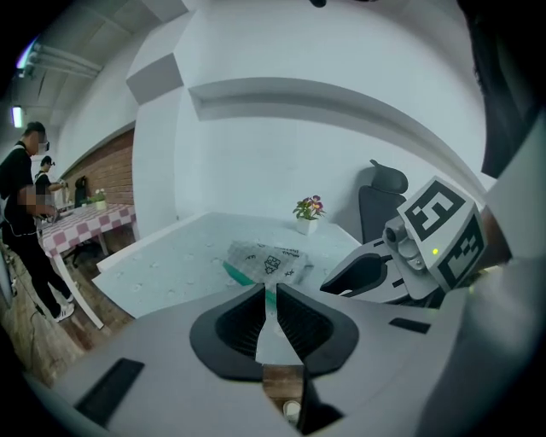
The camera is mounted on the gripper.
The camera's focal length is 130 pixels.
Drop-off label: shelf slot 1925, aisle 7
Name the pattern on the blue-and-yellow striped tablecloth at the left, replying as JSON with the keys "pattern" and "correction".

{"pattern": "checkered", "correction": "The tablecloth is pink and white checks, not blue and yellow stripes."}

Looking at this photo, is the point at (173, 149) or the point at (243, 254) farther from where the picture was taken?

the point at (173, 149)

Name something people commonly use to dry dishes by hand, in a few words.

A tea towel

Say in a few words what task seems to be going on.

Handling a plastic bag on a table

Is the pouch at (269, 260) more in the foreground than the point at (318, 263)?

yes

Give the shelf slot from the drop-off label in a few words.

Slot 1925

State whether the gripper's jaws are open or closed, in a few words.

Slightly open

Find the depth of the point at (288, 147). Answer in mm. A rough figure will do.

about 657 millimetres

